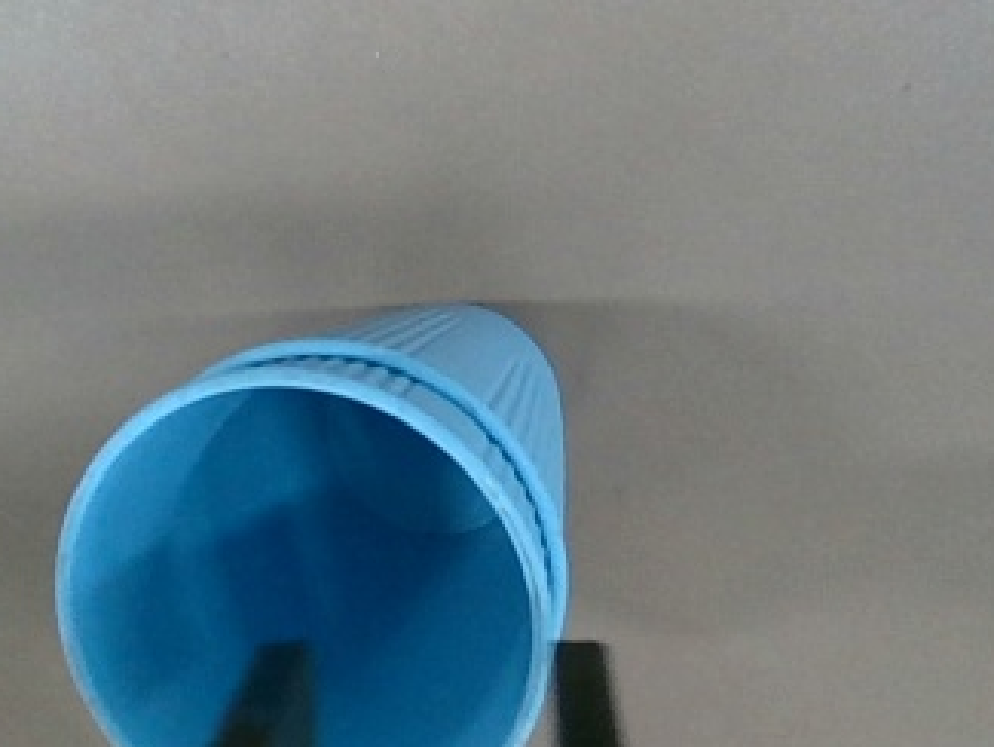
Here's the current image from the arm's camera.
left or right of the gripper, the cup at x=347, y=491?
Left.
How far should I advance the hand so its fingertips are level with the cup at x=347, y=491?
~142 mm.
